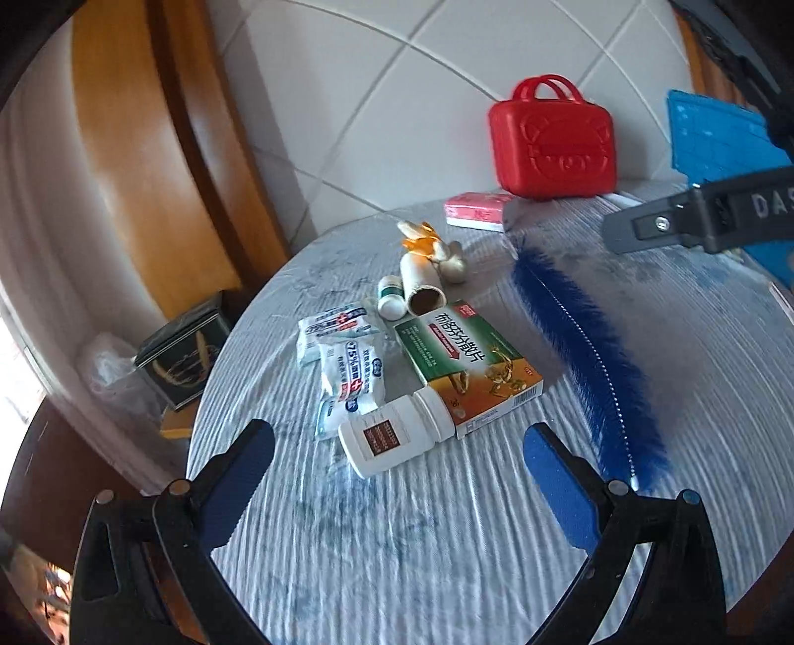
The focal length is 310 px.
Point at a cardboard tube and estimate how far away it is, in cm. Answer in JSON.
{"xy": [426, 296], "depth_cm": 37.0}
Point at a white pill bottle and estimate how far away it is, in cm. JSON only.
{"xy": [378, 439], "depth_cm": 23.9}
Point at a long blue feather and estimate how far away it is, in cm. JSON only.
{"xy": [624, 430], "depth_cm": 19.6}
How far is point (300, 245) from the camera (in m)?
0.776
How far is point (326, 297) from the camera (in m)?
0.484
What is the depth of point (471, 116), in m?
0.595
